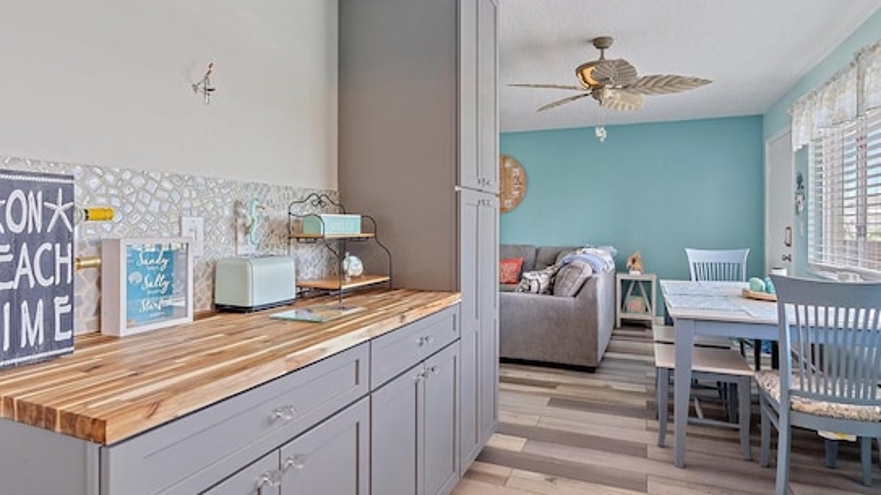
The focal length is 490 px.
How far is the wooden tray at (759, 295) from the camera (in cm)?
277.4
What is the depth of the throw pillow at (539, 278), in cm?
414.3
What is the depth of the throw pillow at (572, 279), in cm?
396.1
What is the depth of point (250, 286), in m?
1.610
